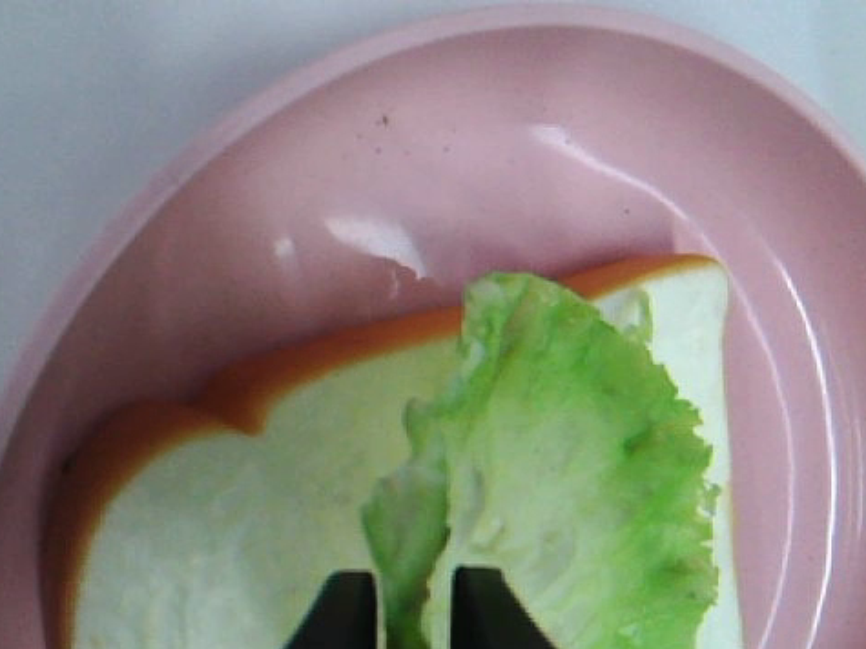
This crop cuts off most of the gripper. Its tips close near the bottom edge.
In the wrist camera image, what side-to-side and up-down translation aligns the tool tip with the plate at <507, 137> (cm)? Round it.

Right by 2 centimetres / up by 6 centimetres.

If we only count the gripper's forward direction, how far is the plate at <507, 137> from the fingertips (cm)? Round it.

Approximately 7 centimetres.

